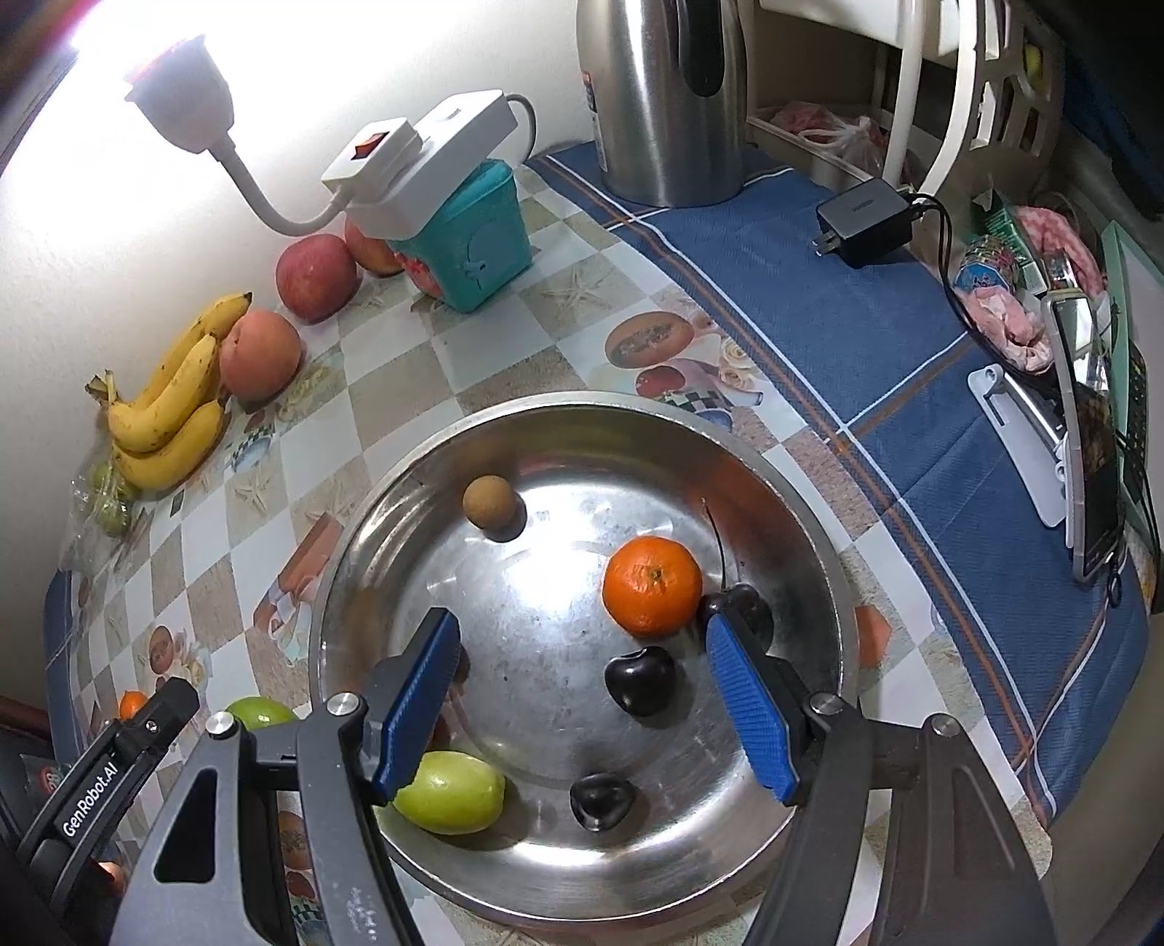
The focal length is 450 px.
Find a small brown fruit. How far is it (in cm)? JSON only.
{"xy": [492, 501], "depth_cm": 19.6}
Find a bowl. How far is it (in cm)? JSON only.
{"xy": [363, 554], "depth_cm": 19.3}
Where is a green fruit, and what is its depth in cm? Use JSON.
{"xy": [450, 792], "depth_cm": 14.1}
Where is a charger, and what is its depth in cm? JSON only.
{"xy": [866, 223], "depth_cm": 20.7}
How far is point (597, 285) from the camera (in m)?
0.262
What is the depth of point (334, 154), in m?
0.262
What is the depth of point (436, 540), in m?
0.211
